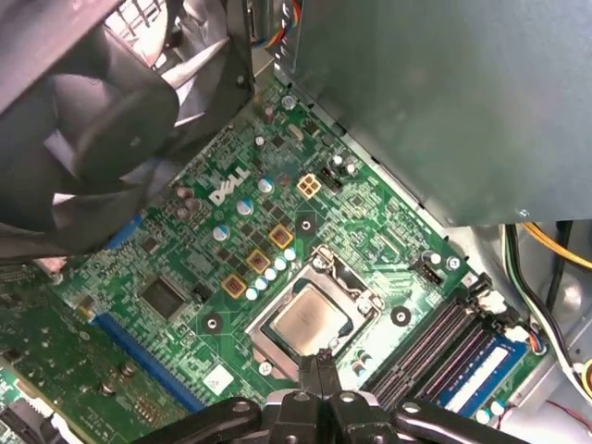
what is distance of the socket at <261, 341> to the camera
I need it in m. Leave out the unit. 0.201
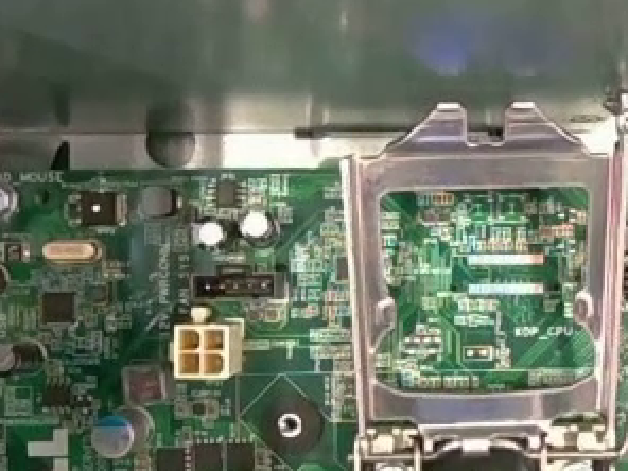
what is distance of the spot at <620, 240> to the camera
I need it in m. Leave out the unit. 0.136
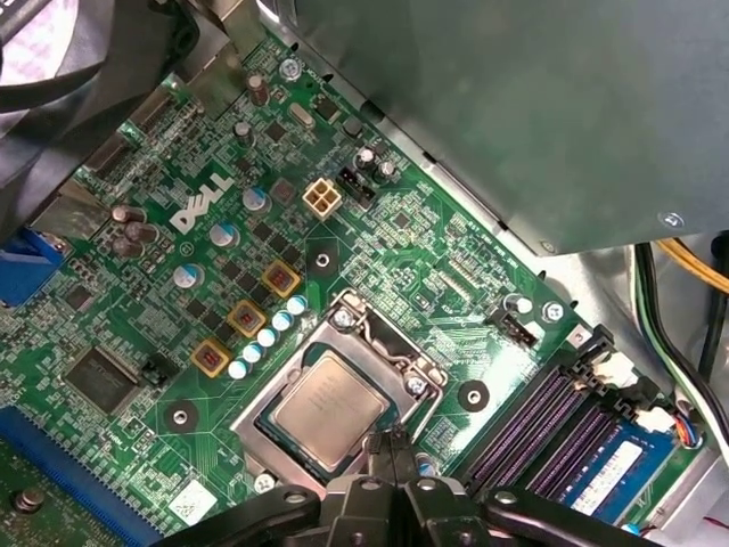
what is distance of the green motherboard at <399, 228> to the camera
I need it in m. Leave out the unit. 0.168
